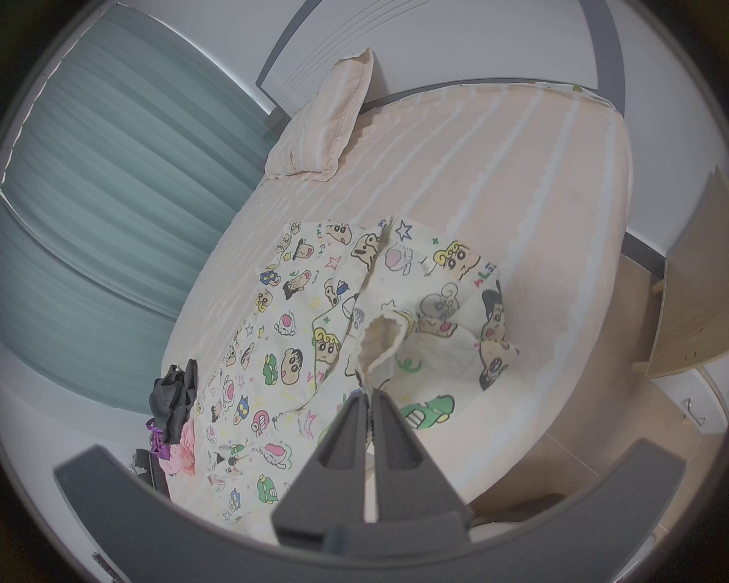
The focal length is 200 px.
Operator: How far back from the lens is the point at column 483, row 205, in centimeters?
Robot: approximately 19.9cm
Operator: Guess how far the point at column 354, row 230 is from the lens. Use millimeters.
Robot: approximately 277mm
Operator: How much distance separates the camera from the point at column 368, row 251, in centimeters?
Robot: approximately 23.7cm
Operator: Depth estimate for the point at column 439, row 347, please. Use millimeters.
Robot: approximately 126mm
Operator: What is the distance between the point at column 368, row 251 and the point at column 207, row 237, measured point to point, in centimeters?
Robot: approximately 157.4cm
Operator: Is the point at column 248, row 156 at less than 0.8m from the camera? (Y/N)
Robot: N
